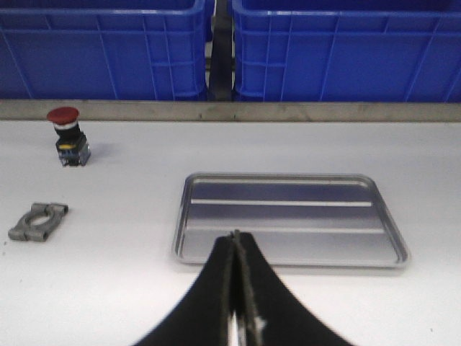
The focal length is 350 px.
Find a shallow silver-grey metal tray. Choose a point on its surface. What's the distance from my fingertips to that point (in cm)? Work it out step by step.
Where the fingertips would meet: pixel (237, 262), depth ≈ 11.7 cm
Shallow silver-grey metal tray: pixel (306, 220), depth ≈ 40.0 cm
Ahead = object depth - fingertip depth = 40.0 - 11.7 = 28.3 cm
Right of the fingertips ≈ 8.5 cm
Down from the fingertips ≈ 3.0 cm
Distance = √(ahead² + right² + down²) = √(28.3² + 8.5² + 3.0²) = 29.7 cm
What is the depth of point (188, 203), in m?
0.420
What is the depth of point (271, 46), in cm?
51.8
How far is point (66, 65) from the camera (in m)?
0.545
